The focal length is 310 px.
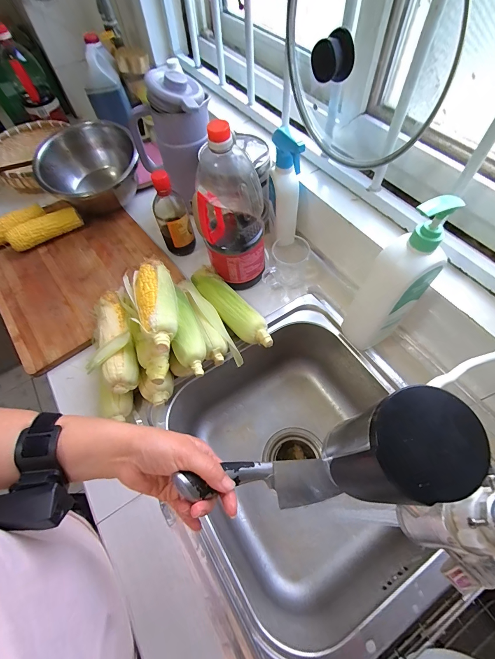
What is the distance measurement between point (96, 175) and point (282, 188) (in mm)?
545

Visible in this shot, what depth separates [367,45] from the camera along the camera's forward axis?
1.538 feet

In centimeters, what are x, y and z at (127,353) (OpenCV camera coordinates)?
(-18.6, 3.8, 47.4)

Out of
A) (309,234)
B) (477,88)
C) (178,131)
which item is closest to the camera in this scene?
(477,88)

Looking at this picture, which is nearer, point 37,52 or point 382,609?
point 382,609

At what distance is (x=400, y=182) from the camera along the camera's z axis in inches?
22.71

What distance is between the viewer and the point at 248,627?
15.04 inches

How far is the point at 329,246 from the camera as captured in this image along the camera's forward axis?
723 mm

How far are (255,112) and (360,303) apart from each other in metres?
0.535

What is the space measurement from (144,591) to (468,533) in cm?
42.7

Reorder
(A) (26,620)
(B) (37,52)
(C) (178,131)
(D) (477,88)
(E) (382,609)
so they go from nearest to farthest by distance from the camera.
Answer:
(A) (26,620)
(E) (382,609)
(D) (477,88)
(C) (178,131)
(B) (37,52)

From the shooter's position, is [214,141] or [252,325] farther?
[252,325]

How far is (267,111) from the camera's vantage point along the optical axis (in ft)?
2.373

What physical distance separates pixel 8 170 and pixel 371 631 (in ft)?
3.748

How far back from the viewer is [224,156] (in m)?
0.437

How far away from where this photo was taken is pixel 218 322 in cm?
54.1

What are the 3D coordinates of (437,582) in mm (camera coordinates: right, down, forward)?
(242, 322, 389)

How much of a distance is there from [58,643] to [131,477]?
0.129 meters

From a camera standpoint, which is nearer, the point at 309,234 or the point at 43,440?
the point at 43,440

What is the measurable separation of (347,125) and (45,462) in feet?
2.250

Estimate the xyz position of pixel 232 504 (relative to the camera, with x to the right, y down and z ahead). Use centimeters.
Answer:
(-1.6, 18.1, 31.5)

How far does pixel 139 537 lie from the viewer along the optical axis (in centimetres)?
44.3

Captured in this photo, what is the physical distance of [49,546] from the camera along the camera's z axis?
30.2 centimetres
